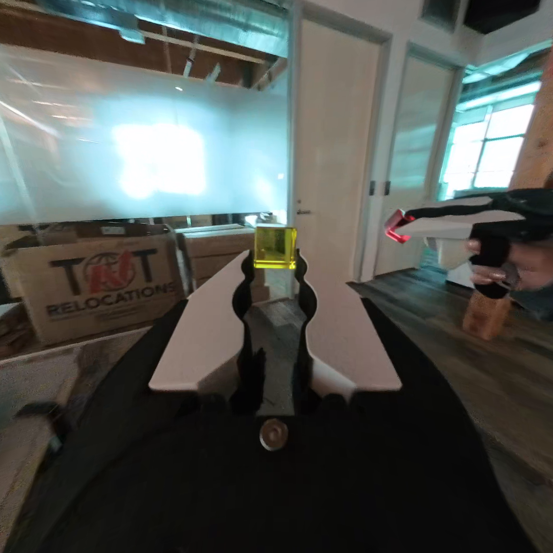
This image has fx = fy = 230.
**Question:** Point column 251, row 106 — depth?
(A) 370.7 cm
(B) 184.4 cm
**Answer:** (B) 184.4 cm

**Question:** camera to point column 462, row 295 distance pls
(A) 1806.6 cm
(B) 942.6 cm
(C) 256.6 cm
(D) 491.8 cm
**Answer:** (C) 256.6 cm

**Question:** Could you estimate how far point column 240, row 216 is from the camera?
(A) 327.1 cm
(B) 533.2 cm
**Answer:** (A) 327.1 cm

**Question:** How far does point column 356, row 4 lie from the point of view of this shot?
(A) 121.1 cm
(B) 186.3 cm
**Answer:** (B) 186.3 cm

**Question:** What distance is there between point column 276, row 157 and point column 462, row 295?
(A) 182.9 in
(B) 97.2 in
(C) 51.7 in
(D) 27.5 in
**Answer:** (B) 97.2 in

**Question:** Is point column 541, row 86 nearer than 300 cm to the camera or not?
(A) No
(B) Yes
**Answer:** (B) Yes

